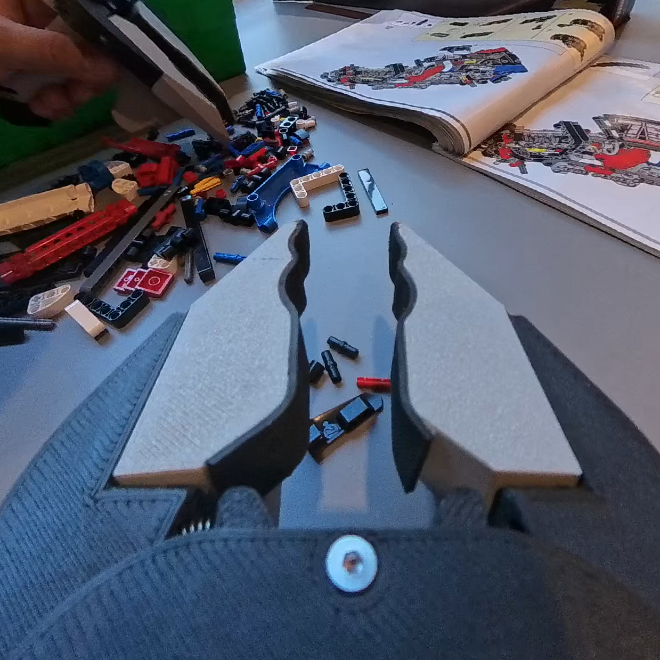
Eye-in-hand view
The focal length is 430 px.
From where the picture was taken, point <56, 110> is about 28.8 centimetres away.
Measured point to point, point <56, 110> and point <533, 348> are 34.5 centimetres apart.
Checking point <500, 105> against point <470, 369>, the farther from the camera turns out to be point <500, 105>.
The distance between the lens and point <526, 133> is 27.6 centimetres.
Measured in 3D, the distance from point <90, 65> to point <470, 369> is 31.2 centimetres.
